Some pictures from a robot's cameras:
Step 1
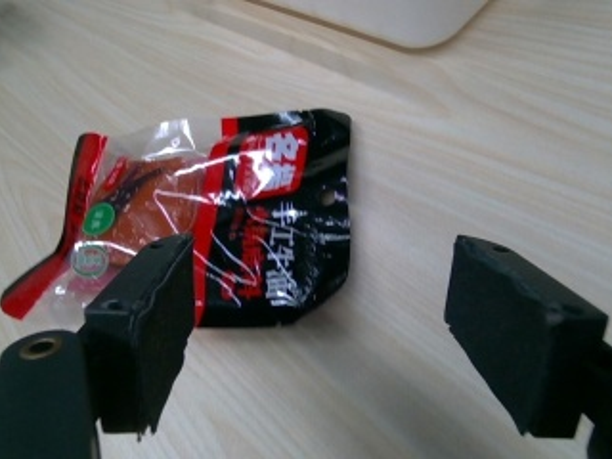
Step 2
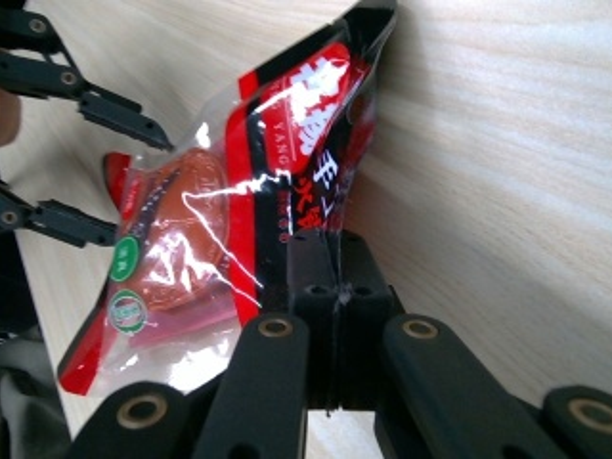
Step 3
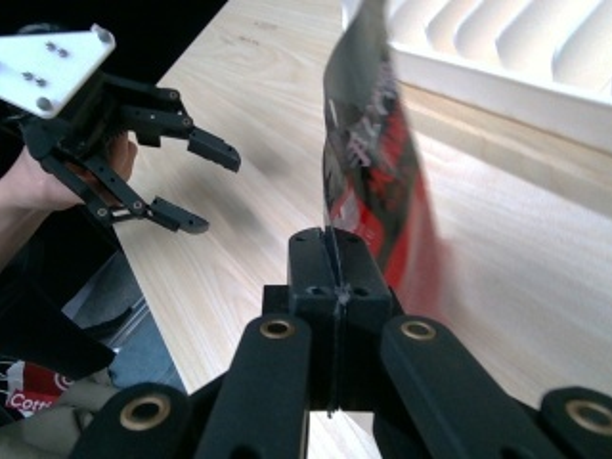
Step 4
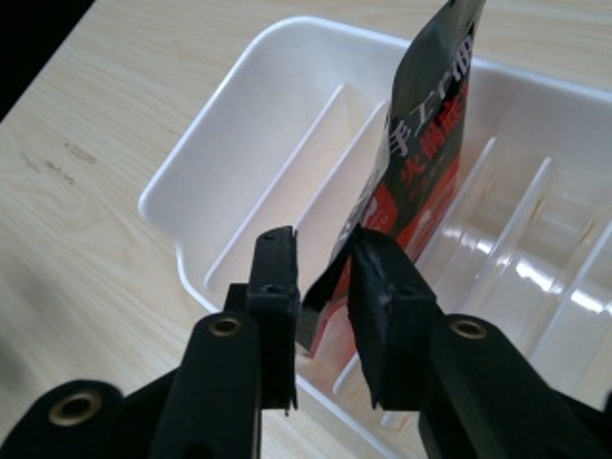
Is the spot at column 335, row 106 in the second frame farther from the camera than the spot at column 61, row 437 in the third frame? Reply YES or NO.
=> NO
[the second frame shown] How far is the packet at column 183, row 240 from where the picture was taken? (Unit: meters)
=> 0.127 metres
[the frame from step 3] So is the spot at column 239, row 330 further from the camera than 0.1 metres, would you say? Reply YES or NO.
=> YES
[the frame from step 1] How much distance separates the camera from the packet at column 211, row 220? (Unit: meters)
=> 0.186 metres
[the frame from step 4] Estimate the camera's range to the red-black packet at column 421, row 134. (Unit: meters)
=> 0.100 metres
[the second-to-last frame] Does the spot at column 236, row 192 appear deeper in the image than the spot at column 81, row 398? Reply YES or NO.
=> NO
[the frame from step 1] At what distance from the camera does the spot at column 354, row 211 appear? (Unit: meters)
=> 0.189 metres
